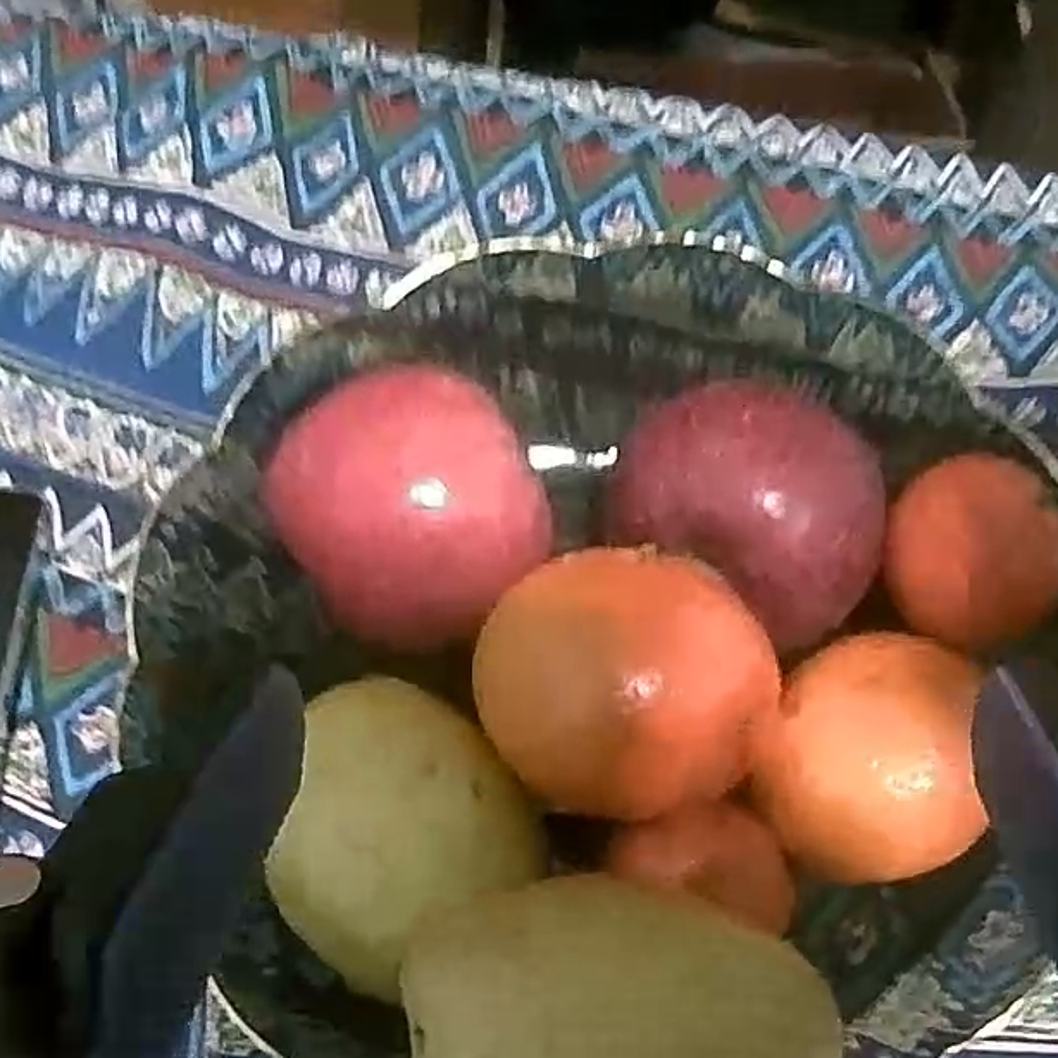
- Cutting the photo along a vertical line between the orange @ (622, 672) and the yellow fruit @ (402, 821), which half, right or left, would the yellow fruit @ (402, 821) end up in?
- left
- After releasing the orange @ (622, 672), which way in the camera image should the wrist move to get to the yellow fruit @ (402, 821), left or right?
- left
